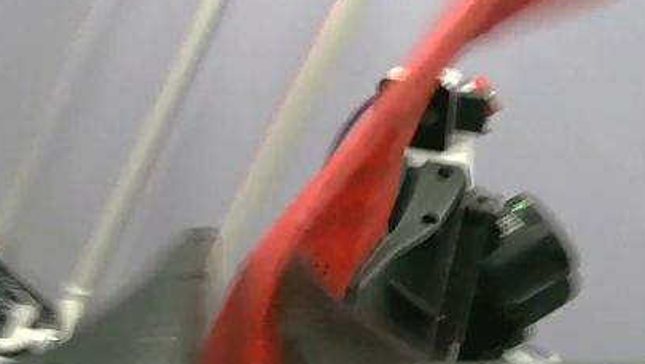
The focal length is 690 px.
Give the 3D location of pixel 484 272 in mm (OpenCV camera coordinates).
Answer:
(89, 50, 397)

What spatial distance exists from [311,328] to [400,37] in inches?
29.03

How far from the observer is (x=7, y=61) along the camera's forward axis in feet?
2.98

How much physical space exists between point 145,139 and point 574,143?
53.7 cm

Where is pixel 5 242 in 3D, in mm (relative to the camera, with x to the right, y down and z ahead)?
(-508, 97, 1055)

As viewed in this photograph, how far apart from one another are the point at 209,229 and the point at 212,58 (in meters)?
0.23

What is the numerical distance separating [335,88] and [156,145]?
0.893 feet

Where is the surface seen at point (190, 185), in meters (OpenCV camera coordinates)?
(-0.182, 0.004, 0.930)

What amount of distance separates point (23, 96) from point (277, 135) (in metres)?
0.57

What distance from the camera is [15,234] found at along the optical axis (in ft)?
3.46

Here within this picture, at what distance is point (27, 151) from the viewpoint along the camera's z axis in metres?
1.04

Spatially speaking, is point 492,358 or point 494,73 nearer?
point 492,358

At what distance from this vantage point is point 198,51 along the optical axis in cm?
90.7

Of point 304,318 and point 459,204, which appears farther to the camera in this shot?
point 459,204

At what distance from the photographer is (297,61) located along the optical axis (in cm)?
86.7

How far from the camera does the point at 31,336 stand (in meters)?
0.86

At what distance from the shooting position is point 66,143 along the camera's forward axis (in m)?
1.01

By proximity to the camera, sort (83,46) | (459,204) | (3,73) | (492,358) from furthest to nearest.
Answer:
(83,46)
(3,73)
(492,358)
(459,204)

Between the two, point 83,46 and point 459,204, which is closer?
point 459,204

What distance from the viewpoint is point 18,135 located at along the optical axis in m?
1.01

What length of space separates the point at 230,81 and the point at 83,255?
334mm

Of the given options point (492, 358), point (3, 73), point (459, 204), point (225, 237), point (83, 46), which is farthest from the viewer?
point (83, 46)

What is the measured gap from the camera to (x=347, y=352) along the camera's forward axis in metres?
0.08
